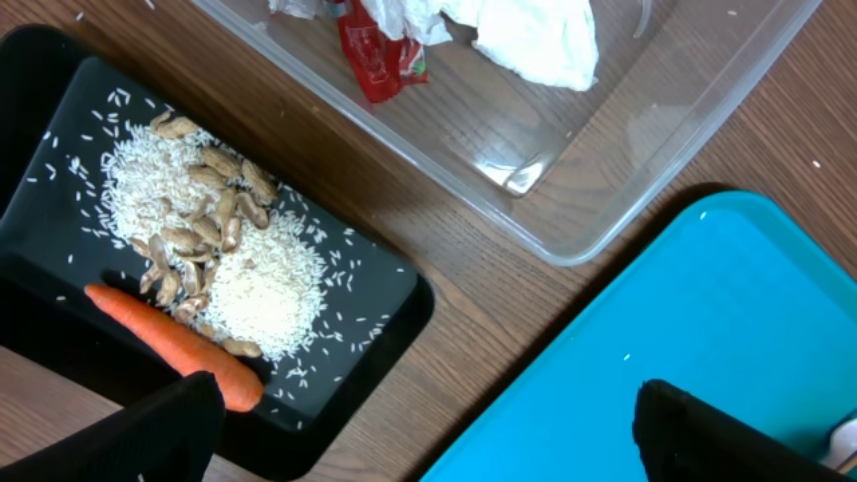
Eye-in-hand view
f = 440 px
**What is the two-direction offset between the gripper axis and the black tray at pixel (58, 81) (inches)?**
Left: 9 in and up: 2 in

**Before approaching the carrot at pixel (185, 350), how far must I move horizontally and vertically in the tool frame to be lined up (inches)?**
Left: 7 in and down: 5 in

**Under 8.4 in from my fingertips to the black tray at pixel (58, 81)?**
No

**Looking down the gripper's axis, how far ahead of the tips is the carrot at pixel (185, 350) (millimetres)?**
Around 159 mm

